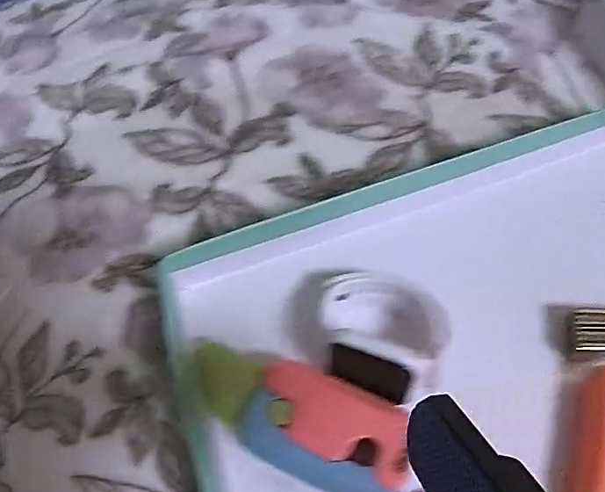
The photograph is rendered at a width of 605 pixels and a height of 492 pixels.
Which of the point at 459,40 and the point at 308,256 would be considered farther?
the point at 459,40

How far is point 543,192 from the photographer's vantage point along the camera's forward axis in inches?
10.69

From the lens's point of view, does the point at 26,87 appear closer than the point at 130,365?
No

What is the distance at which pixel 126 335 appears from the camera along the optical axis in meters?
0.241

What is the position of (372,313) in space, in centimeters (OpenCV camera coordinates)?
(3.2, 3.0, 24.2)

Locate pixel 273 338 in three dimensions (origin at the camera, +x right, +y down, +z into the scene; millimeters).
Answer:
(-12, 41, 238)

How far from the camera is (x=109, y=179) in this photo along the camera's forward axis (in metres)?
0.284

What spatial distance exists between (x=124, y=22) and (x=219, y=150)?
14.4 cm

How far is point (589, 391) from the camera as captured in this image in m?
0.206

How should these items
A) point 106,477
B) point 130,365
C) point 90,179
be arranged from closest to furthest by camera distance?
1. point 106,477
2. point 130,365
3. point 90,179

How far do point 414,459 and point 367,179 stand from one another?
18.5 cm

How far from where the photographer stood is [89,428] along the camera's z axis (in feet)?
0.718

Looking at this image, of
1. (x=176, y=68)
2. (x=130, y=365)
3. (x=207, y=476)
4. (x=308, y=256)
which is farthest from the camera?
(x=176, y=68)

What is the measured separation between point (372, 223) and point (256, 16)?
178mm

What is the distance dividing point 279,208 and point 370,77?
107 mm

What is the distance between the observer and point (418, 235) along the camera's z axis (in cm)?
26.1

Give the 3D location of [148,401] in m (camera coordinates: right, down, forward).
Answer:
(-0.066, 0.070, 0.226)

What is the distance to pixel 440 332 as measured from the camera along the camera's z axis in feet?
0.689

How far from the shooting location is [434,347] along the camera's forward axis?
0.206 m

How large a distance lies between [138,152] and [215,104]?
0.054 m

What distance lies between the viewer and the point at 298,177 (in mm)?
282

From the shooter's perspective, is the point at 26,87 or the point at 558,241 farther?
the point at 26,87

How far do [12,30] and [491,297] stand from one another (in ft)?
1.276
